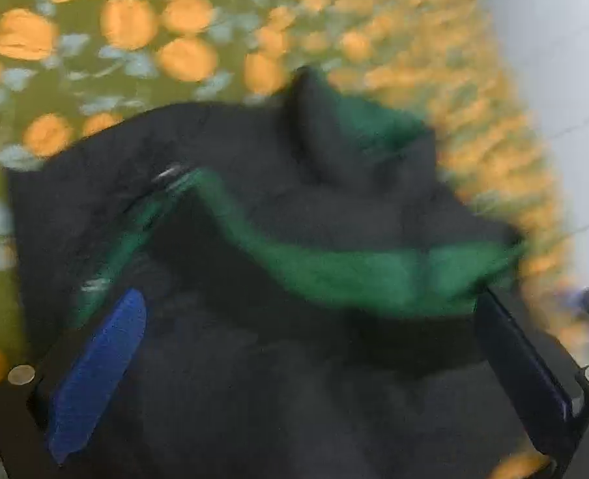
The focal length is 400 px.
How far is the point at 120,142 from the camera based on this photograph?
8.58 inches

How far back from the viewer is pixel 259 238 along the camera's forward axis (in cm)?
26.6

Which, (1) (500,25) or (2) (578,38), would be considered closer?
(2) (578,38)

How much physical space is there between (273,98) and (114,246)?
0.680 feet

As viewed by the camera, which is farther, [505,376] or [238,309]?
[238,309]

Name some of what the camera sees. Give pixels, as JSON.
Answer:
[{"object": "black jacket", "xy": [298, 403]}]

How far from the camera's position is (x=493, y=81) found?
0.752 m

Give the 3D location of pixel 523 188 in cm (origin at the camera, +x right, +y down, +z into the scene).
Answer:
(45.3, -8.6, 67.8)

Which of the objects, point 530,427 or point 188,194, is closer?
point 530,427

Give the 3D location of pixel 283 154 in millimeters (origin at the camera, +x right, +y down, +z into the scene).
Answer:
(-9, -67, 304)

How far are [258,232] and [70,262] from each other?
126 millimetres

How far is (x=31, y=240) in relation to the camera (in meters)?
0.178

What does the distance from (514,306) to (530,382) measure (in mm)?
25

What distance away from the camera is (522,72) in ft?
4.799

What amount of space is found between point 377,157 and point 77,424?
340 mm

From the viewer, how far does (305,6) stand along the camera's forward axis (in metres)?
0.411

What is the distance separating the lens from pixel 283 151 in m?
0.305

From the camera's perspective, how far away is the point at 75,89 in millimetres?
227
